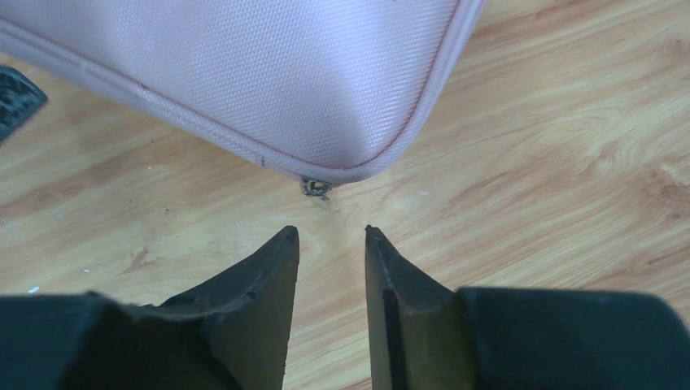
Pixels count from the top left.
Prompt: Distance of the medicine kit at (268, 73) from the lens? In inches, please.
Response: Around 5.0 in.

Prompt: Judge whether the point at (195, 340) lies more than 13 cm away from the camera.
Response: No.

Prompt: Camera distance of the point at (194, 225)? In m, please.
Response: Around 0.231 m.

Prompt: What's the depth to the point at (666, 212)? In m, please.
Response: Around 0.233 m.

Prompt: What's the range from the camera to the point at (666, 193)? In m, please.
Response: Around 0.232 m.

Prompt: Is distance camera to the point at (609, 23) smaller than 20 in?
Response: Yes.

